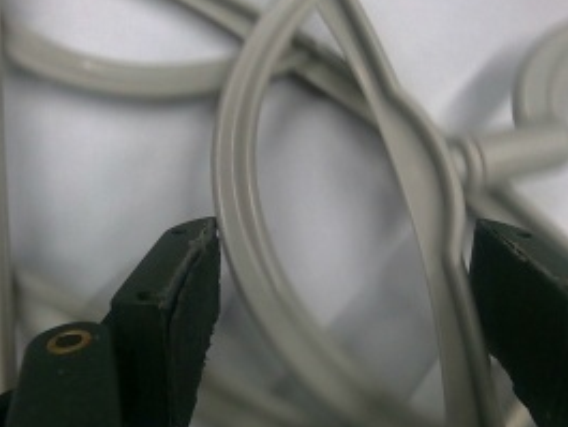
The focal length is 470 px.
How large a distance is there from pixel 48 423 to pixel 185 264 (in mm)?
32

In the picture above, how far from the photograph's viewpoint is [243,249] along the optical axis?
9.1 centimetres

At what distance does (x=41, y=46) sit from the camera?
14.3 cm

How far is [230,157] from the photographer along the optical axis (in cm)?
9.8

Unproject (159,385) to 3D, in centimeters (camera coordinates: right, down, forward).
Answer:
(-1.8, 2.4, 6.6)

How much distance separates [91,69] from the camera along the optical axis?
0.140m

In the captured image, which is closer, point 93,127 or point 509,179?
point 509,179

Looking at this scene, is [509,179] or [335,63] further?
[335,63]

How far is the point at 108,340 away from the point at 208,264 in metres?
0.027

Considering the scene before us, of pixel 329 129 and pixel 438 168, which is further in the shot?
pixel 329 129

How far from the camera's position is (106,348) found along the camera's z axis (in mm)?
62

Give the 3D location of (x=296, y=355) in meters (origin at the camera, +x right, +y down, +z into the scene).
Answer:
(0.002, 0.026, 0.086)

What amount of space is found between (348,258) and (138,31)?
0.316 ft

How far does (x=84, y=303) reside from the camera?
0.117 metres

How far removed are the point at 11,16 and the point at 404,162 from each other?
13.3 cm

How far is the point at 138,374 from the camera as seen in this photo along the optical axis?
0.067 m

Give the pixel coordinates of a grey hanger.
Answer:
(434, 196)

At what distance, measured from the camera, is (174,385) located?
0.068m
